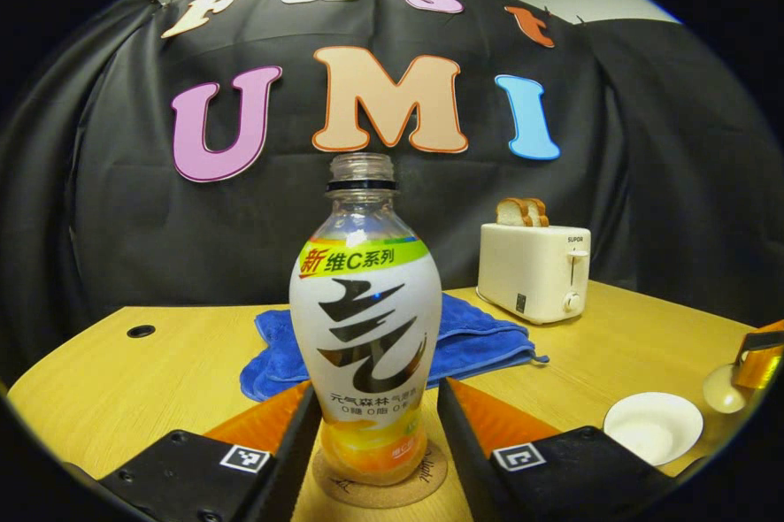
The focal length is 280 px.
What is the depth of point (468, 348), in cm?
29.0
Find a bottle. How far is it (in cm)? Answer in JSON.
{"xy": [364, 274], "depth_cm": 9.3}
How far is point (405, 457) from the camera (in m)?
0.120
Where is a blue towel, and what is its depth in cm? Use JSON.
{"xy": [485, 345], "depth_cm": 29.1}
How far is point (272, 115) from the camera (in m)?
0.494
